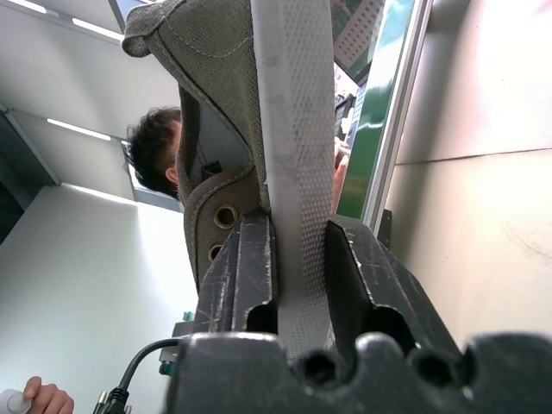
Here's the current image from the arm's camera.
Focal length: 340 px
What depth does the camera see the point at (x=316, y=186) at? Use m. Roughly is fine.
0.08 m, roughly.
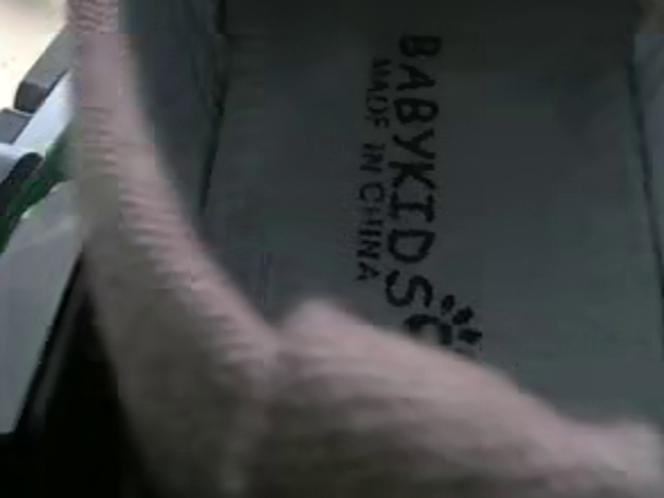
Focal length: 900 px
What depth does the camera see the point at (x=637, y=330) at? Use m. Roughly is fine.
0.08 m, roughly.
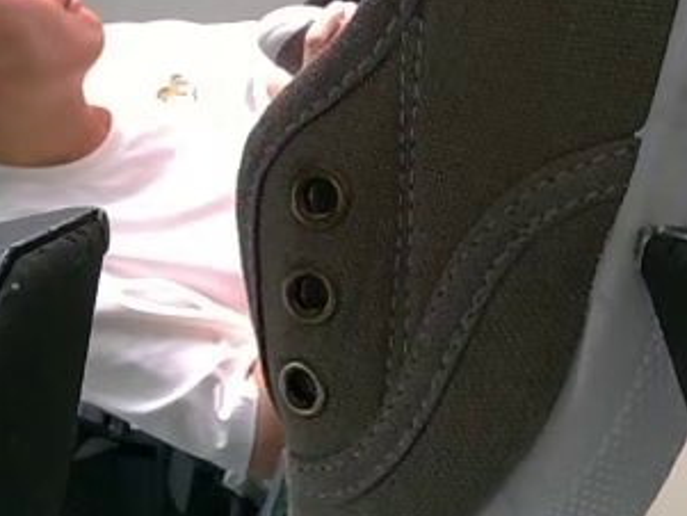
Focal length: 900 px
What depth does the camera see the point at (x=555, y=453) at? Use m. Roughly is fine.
0.12 m, roughly.
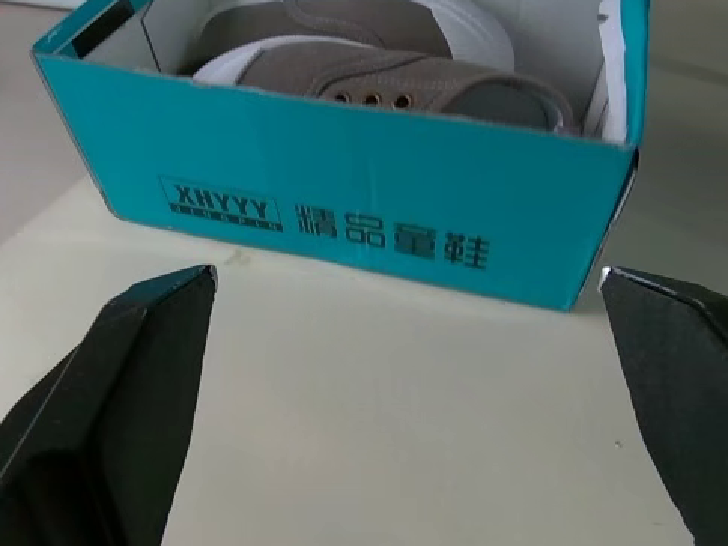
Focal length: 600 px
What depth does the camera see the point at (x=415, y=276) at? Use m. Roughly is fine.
0.24 m, roughly.
